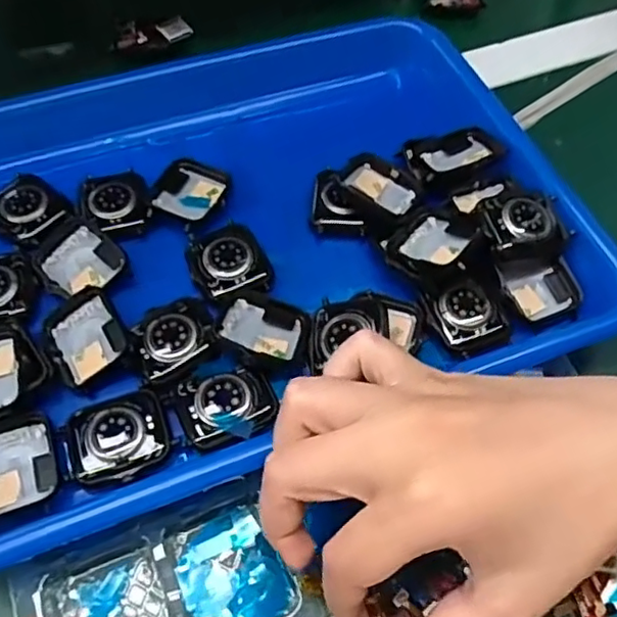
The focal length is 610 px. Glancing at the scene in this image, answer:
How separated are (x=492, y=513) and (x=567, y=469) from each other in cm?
3.0

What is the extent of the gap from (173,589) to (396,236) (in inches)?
7.55

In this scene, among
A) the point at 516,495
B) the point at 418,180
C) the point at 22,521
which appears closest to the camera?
the point at 516,495

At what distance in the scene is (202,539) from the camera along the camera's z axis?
0.263 metres

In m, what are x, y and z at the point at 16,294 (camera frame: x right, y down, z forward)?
(-0.142, -0.007, 0.298)

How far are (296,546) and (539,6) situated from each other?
1.062m

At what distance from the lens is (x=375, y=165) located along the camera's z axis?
337mm

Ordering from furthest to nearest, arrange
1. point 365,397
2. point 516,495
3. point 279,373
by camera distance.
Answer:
point 279,373, point 365,397, point 516,495

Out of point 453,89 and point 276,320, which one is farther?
point 453,89

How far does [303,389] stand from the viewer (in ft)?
0.699

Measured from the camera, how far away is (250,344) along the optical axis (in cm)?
28.5

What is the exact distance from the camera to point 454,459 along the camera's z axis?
0.187 m

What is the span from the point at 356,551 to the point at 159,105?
1.141ft

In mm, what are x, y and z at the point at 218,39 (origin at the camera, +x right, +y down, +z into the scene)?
(-371, -1106, 2523)

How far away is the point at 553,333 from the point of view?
0.964ft

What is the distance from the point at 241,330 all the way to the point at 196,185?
0.334 ft

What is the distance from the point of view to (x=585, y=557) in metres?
0.193

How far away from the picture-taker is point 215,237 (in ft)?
1.037

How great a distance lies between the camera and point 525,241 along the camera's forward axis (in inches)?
11.87

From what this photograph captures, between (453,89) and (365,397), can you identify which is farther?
(453,89)

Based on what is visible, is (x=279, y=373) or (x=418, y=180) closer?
(x=279, y=373)

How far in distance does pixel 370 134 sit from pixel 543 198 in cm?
11.1

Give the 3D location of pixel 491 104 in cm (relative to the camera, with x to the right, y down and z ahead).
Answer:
(10.7, -11.9, 35.9)
